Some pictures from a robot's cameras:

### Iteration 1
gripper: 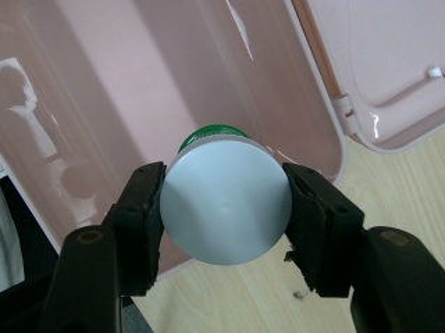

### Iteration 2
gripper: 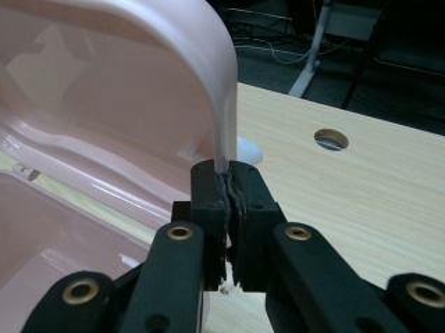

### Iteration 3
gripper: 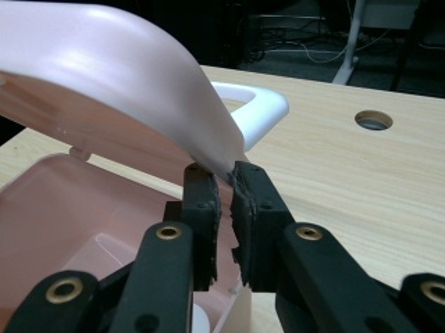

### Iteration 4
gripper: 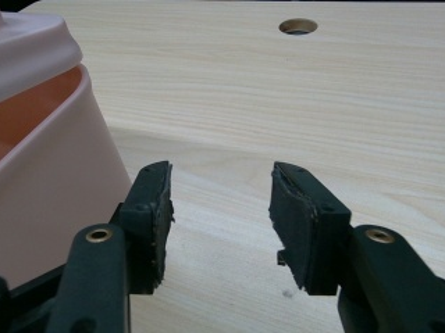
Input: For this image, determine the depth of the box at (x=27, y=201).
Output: 10.9 cm
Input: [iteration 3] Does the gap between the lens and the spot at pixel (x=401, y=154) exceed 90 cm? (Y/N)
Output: N
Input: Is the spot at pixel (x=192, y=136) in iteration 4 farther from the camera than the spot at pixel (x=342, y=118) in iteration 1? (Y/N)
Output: Y
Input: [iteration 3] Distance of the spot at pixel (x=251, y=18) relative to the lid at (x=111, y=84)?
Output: 198.9 cm
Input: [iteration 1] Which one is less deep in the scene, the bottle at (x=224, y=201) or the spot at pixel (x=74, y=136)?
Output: The bottle at (x=224, y=201)
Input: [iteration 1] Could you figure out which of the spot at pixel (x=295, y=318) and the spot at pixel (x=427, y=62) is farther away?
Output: The spot at pixel (x=295, y=318)
